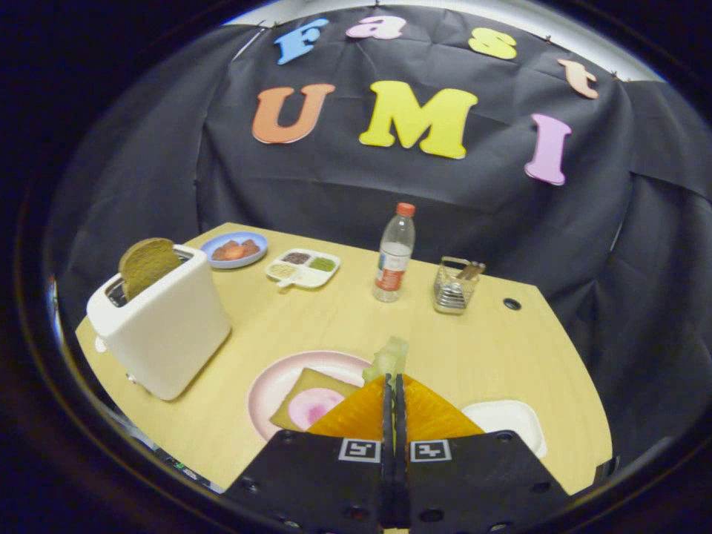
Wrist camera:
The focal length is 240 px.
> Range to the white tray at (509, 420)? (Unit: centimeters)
21.4 centimetres
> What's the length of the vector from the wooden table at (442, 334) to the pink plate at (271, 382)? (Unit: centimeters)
31.5 centimetres
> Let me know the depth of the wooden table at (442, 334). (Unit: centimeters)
41.1 centimetres
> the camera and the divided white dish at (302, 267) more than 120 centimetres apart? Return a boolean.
False
